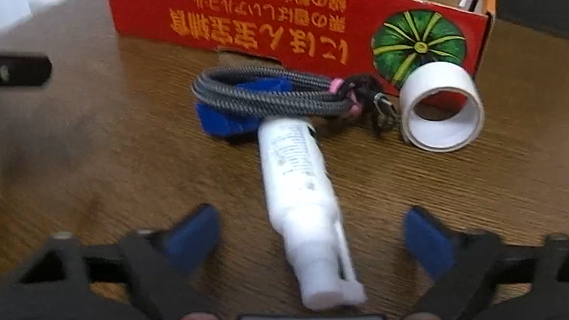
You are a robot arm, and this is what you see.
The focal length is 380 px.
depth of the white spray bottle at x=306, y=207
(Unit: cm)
14.3 centimeters
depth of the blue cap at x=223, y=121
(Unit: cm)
19.0 centimeters
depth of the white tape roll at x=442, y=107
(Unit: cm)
23.3 centimeters
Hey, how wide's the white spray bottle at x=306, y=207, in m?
0.028 meters
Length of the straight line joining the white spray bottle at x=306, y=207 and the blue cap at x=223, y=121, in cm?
7.2 centimeters
